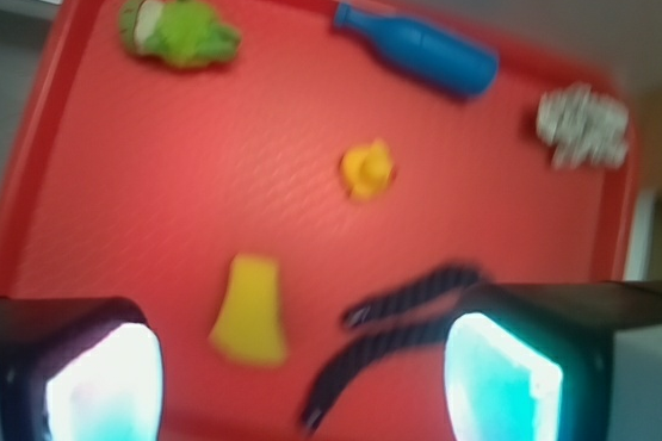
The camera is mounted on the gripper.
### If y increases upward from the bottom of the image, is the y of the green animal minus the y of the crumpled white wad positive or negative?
positive

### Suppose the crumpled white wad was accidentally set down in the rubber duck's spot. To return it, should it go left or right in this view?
right

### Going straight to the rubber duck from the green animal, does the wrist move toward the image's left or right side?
right

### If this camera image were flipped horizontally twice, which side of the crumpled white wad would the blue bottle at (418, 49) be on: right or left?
left

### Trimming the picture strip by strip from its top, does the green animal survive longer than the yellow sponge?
no

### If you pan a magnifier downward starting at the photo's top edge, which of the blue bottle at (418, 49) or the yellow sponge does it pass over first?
the blue bottle

